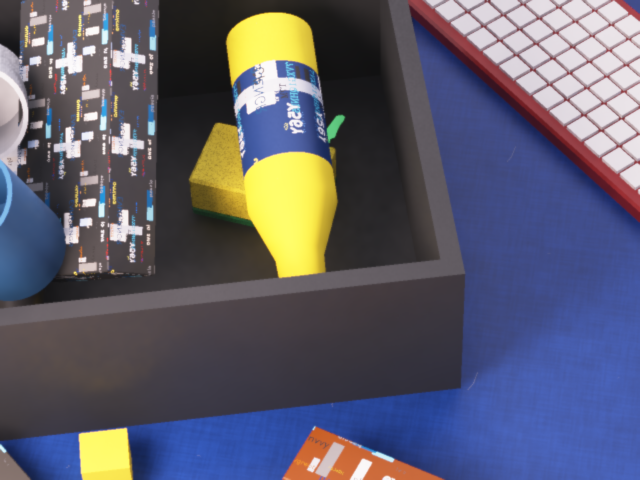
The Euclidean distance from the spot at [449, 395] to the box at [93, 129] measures 29 cm.
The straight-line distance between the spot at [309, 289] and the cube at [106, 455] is 17 cm.
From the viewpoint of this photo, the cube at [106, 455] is 132 cm away.
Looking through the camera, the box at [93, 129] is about 134 cm away.
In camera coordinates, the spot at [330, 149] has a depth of 147 cm.
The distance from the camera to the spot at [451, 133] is 153 cm.
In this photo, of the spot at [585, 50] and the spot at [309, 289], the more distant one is the spot at [585, 50].
